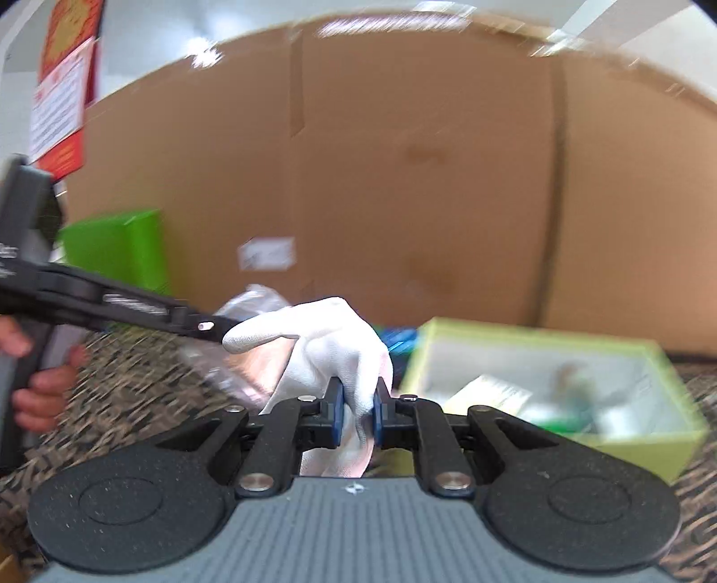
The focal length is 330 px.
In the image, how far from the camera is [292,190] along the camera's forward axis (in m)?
0.436

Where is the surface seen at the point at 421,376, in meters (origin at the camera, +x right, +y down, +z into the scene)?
(0.056, 0.062, 0.284)

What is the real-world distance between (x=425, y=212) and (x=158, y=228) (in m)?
0.446

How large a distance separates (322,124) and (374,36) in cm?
14.3

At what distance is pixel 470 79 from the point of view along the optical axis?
326 millimetres

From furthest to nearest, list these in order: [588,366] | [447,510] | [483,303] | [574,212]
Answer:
[483,303]
[574,212]
[588,366]
[447,510]

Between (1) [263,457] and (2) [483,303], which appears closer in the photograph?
(1) [263,457]

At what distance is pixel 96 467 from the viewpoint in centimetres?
4.8

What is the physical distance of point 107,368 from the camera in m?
0.412

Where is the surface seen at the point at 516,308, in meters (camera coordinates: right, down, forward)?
(0.225, 0.004, 0.437)

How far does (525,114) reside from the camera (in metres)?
0.328

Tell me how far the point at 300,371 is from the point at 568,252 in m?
0.403

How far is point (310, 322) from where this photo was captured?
151mm

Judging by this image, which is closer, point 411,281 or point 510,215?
point 510,215

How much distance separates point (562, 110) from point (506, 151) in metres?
0.104

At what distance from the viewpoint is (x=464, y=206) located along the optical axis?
39.7 centimetres

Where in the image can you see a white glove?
(322, 345)

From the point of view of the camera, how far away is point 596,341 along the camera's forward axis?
308 millimetres

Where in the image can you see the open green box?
(663, 439)

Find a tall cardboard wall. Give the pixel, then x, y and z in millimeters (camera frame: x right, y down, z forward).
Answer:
[403,179], at (57, -161, 400)

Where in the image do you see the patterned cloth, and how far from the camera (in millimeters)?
[134, 372], 411 millimeters
